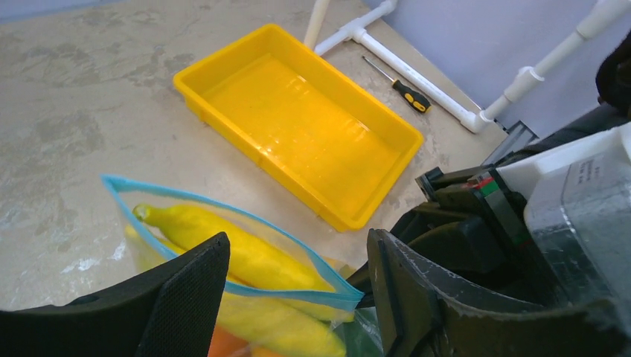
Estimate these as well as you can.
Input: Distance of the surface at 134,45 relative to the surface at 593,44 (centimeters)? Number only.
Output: 87.3
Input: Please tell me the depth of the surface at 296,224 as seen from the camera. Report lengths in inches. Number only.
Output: 19.6
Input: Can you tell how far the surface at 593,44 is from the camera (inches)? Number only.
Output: 24.3
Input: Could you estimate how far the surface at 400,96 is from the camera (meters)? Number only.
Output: 0.711
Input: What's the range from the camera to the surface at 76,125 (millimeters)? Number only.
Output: 475
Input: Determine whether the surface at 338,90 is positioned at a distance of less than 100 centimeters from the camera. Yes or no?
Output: Yes
